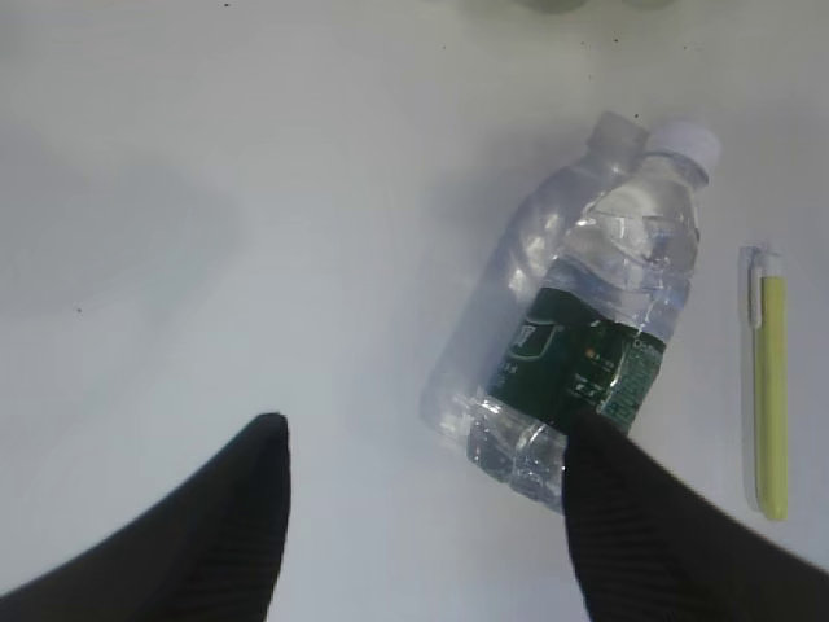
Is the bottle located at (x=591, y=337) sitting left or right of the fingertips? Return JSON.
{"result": "right"}
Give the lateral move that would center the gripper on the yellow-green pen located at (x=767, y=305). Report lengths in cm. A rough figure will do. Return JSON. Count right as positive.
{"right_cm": 17}
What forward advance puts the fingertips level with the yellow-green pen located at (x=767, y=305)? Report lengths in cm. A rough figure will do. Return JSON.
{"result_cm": 19}
